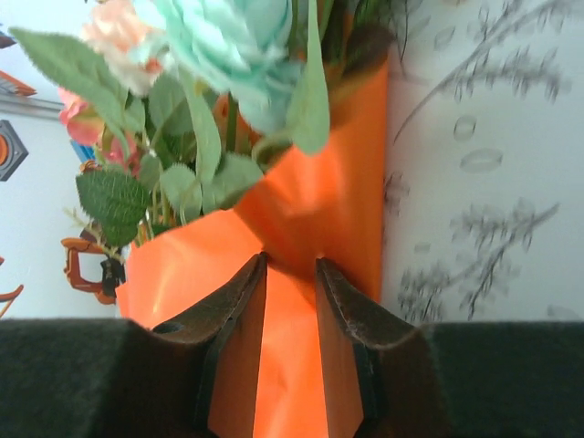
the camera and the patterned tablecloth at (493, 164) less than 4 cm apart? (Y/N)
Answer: N
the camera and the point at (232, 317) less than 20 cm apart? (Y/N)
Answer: Y
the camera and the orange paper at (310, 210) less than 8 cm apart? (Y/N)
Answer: N
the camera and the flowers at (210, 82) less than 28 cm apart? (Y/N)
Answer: Y
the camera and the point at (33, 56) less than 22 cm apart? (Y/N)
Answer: Y
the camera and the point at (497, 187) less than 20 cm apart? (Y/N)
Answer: Y
